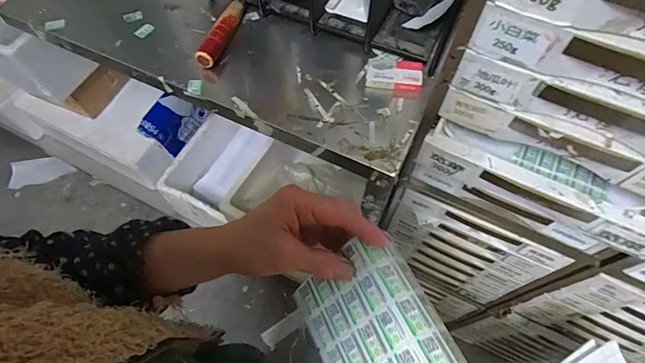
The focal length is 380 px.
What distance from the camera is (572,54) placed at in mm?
325

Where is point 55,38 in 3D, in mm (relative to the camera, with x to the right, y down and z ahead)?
(-382, -205, 535)

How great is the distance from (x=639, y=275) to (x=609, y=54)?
0.362 meters

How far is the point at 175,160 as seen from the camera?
1203 millimetres

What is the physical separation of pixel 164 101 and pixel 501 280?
105.8 cm

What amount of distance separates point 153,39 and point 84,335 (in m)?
0.442

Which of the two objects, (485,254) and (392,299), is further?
(485,254)

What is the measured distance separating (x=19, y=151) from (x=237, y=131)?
36.11 inches

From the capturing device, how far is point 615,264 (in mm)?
529

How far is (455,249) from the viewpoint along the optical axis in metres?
0.722

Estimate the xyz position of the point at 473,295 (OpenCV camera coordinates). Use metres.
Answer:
(0.342, 0.256, 0.865)

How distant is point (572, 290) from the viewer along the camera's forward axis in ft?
2.106

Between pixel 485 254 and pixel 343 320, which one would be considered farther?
pixel 485 254

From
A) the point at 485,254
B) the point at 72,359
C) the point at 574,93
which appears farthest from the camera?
the point at 485,254

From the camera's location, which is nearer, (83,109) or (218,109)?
(218,109)

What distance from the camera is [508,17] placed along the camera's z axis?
0.323 meters

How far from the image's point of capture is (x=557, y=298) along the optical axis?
691mm

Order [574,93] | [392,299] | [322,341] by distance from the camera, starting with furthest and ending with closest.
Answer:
[574,93] → [322,341] → [392,299]

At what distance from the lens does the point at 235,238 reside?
315 mm

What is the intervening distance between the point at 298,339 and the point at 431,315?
1054 mm

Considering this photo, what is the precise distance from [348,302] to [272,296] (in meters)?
1.055

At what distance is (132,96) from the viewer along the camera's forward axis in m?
1.229

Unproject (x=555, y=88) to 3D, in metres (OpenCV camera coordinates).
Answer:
(0.217, -0.087, 0.353)
